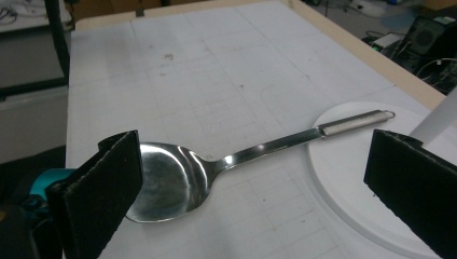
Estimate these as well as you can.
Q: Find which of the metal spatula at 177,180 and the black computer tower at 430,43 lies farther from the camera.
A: black computer tower
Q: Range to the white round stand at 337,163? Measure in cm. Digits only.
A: 26.7
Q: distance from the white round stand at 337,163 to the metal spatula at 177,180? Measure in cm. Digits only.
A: 18.2
